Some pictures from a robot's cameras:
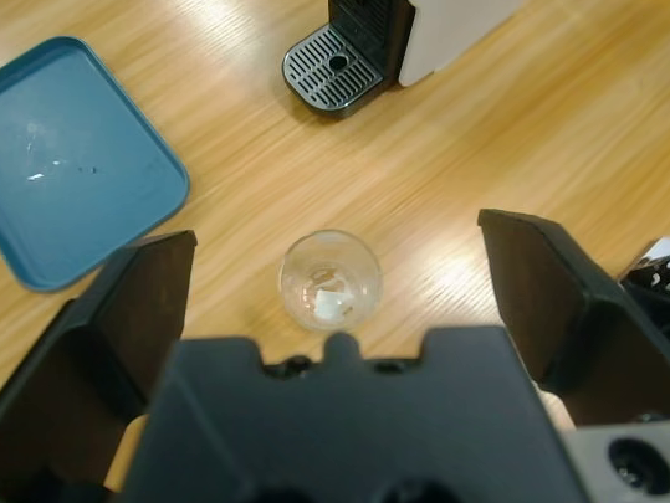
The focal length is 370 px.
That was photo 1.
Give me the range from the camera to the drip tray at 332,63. 36.2 cm.
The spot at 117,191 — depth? 34.7 cm.
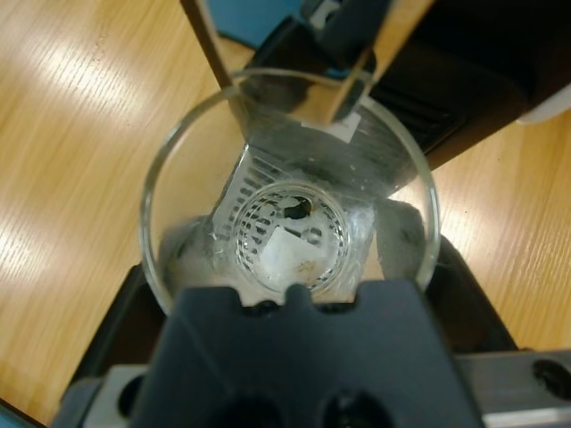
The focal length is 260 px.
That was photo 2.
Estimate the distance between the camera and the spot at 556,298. 16.7 cm.
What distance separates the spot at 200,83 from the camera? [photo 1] 38.0 cm.
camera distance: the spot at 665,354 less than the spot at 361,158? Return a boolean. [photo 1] True
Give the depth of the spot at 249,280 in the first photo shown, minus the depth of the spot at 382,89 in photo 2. 26.1 cm.
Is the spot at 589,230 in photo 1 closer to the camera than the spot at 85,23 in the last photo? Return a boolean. False
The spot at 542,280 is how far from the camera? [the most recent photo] 16.9 cm.
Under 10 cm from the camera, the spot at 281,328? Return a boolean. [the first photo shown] False
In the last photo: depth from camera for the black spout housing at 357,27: 5.4 cm.
